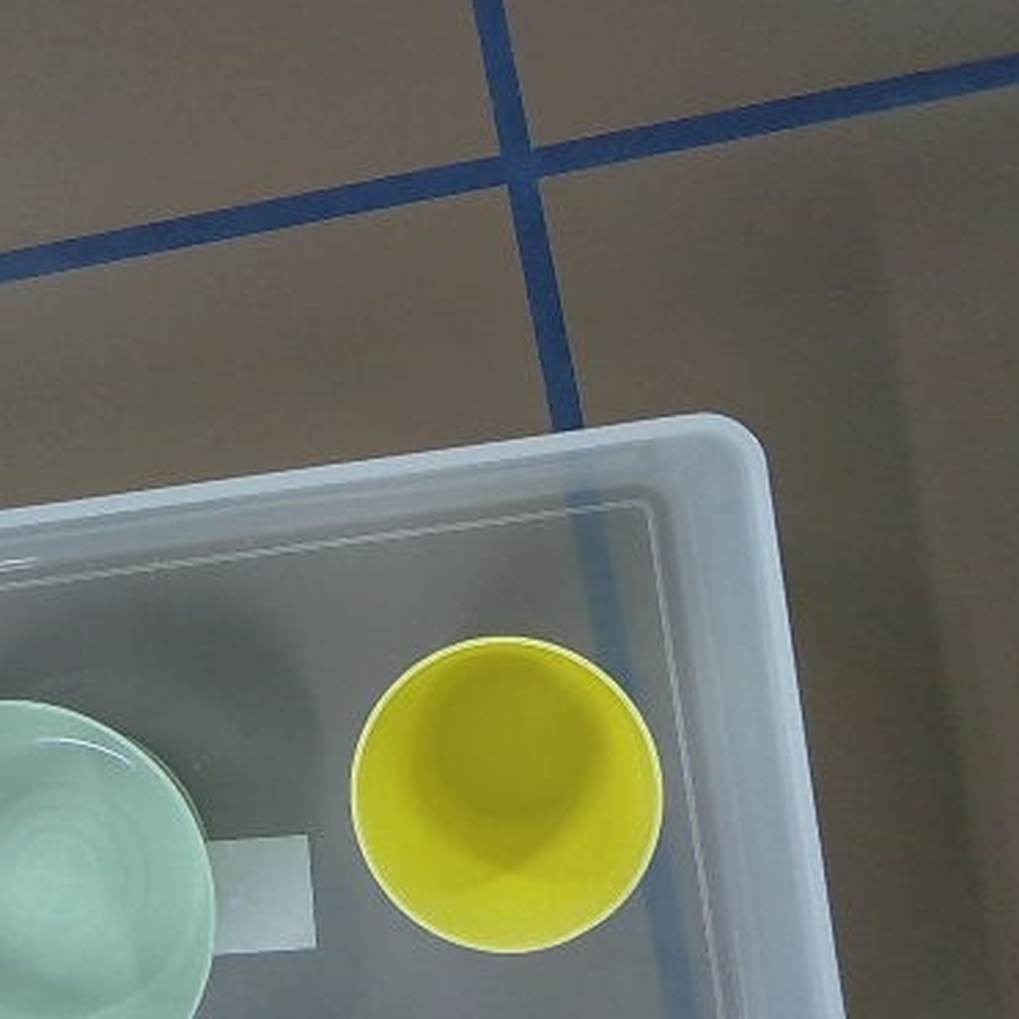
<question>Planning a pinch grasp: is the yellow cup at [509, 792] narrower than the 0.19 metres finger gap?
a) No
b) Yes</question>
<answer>b</answer>
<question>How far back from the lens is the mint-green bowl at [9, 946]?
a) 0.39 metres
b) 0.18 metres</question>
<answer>a</answer>
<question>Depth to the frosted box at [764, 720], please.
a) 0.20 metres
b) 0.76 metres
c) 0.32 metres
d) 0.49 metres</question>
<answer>c</answer>
